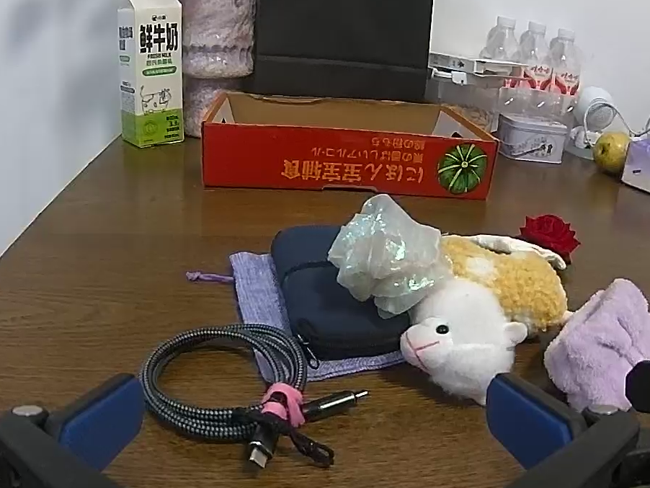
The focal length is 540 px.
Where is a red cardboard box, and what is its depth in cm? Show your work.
Location: (312, 143)
Endpoints: (202, 138), (495, 152)
Apparent size = √((495 - 202)² + (152 - 138)²) = 293 px
True size ≈ 31.4 cm
Distance from the camera = focal length · true size / apparent size = 540 · 31.4 / 293 = 57.9 cm
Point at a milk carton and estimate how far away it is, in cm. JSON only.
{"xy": [148, 20], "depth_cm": 64.1}
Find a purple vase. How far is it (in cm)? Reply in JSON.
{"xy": [216, 7], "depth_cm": 67.7}
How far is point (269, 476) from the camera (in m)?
0.223
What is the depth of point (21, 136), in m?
0.842
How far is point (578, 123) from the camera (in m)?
0.859
